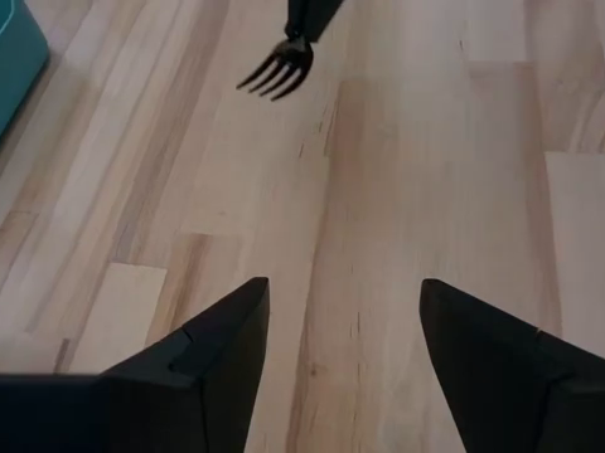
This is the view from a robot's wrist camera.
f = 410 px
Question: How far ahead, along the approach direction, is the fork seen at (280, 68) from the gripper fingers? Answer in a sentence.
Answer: The gripper's remaining advance to be level with the fork seen at (280, 68) is 4.9in.

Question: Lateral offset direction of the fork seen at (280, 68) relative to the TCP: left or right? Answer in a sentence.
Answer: Measured against the claw, the fork seen at (280, 68) lies left.

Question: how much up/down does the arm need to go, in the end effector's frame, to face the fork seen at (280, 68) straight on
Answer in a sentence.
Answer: The tool-frame vertical offset from the gripper line to the fork seen at (280, 68) comes out to 2.4in up.

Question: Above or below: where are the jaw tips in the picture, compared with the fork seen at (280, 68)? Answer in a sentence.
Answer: In the picture, the jaw tips are below the fork seen at (280, 68).

